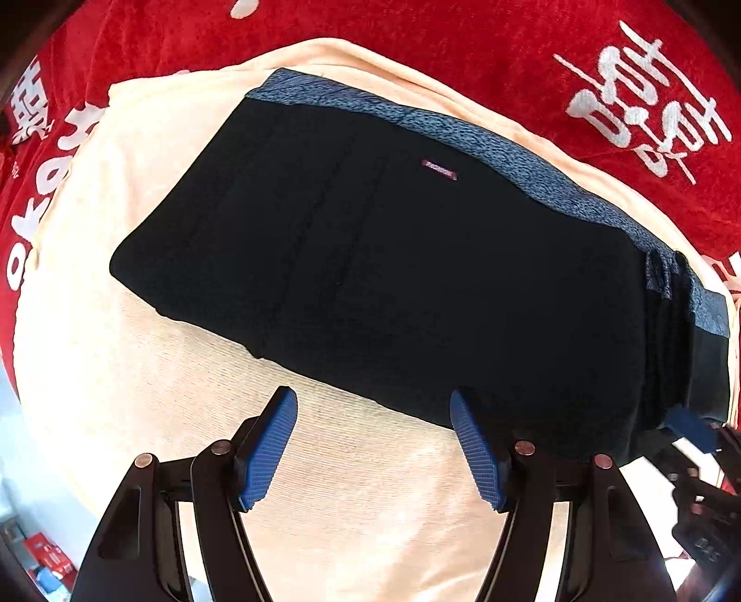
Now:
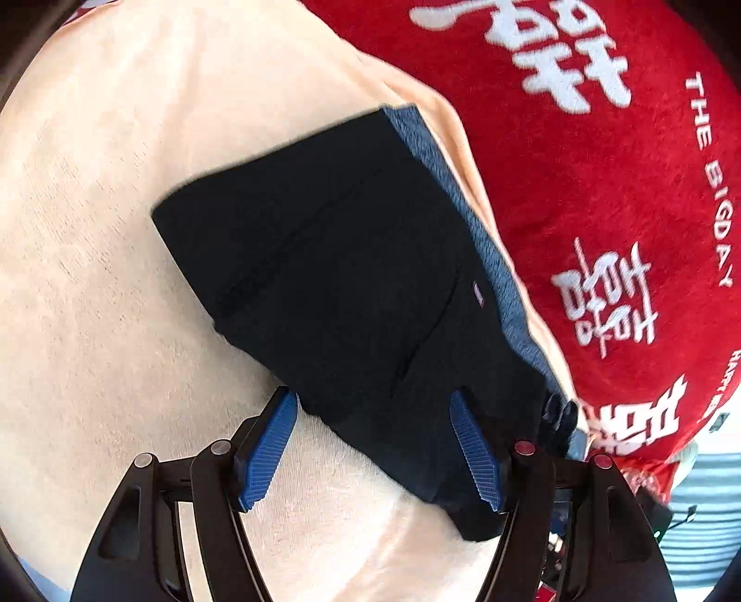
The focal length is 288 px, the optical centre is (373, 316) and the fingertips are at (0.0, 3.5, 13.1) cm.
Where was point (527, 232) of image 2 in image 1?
[501, 82]
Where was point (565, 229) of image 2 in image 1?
[532, 52]
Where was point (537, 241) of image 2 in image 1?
[518, 83]
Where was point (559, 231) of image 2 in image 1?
[529, 58]
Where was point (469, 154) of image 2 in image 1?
[382, 58]
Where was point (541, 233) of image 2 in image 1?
[512, 73]
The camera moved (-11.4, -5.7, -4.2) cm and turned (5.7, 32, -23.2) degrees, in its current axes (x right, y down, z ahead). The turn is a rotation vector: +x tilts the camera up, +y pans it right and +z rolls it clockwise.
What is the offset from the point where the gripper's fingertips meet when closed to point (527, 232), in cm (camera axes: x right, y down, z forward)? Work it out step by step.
Match in image 1: (501, 82)
Lens distortion: too large to triangulate
Depth ~ 27.6 cm
Right of the camera ~ 17.0 cm
Down from the camera ~ -9.3 cm
Offset = (right, down, depth) - fingertips = (17.0, -9.3, 27.6) - (0.0, 3.5, 13.1) = (17.0, -12.8, 14.5) cm
Would the fingertips close on that exact spot? no
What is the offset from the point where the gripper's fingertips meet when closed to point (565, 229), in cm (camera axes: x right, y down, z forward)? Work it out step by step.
Match in image 1: (532, 52)
Lens distortion: too large to triangulate
Depth ~ 24.8 cm
Right of the camera ~ 20.6 cm
Down from the camera ~ -9.3 cm
Offset = (right, down, depth) - fingertips = (20.6, -9.3, 24.8) - (0.0, 3.5, 13.1) = (20.6, -12.8, 11.7) cm
Would the fingertips close on that exact spot? no
